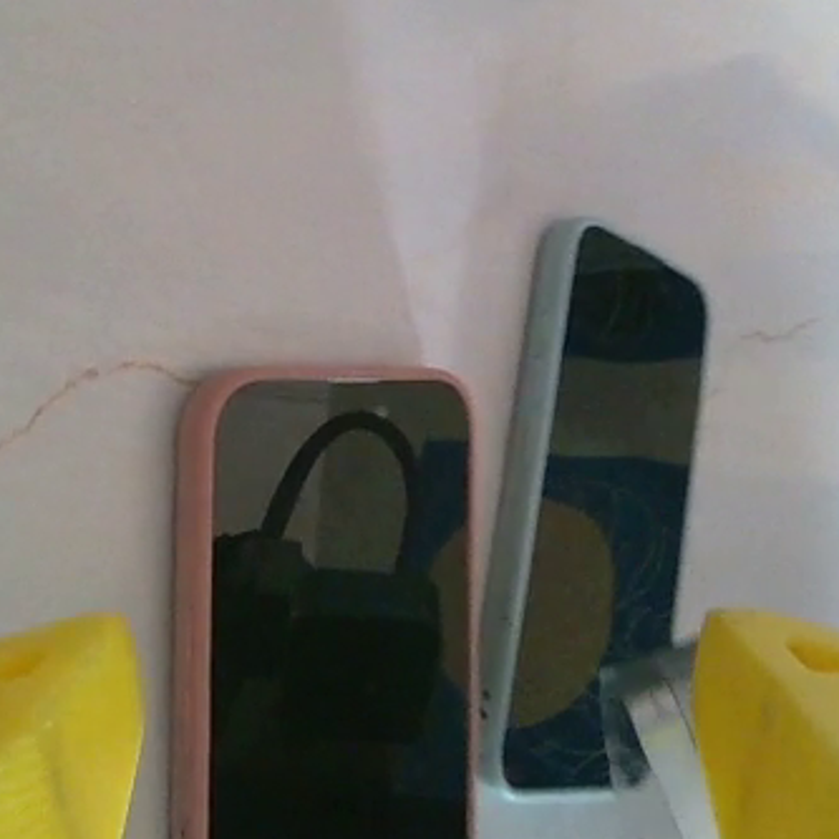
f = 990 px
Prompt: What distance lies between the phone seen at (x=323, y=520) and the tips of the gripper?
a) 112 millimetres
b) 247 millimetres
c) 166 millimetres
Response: a) 112 millimetres

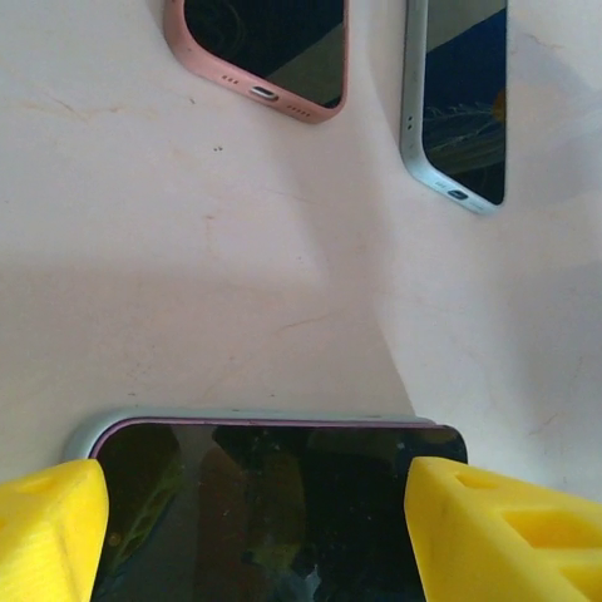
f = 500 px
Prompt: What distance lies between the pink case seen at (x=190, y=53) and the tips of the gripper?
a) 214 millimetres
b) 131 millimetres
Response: b) 131 millimetres

